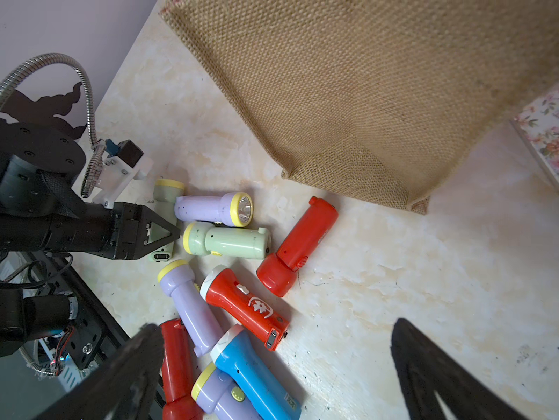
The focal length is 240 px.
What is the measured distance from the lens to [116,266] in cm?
42.0

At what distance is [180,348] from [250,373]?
0.369 ft

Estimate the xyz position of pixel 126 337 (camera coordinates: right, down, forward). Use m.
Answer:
(-0.251, 0.194, 0.389)

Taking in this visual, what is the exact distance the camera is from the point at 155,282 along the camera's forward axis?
386 millimetres

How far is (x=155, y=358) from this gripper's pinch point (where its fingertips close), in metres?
0.048

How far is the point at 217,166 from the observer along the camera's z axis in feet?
1.286

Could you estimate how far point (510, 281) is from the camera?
0.245m

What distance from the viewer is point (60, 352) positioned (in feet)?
1.324

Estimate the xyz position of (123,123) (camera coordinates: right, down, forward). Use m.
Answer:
(-0.333, -0.172, 0.492)

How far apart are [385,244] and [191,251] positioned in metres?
0.257

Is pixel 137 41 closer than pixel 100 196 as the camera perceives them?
No

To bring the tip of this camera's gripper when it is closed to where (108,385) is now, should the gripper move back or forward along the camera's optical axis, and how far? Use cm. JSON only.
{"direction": "back", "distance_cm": 2.8}

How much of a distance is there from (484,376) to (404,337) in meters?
0.240

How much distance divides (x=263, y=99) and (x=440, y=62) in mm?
121

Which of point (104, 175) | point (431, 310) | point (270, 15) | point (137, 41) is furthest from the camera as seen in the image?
point (137, 41)

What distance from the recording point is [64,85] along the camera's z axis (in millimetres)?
522

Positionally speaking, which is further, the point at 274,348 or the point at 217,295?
the point at 217,295

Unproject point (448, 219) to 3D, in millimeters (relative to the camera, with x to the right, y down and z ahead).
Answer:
(193, 10, 273)

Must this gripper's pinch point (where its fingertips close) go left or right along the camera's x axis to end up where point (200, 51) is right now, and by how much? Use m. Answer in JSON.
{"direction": "left", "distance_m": 0.049}

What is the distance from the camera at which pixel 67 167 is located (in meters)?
0.220

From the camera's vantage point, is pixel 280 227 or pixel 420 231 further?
pixel 280 227

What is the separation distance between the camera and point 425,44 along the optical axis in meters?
0.103

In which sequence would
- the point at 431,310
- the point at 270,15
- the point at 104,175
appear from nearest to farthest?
the point at 270,15 → the point at 431,310 → the point at 104,175

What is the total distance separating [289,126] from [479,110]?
0.466 feet

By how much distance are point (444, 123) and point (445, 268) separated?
0.185 metres

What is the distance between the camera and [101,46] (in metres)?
0.544

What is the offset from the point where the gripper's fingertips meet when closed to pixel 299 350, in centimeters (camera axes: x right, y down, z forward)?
(2.5, 11.3, 20.0)
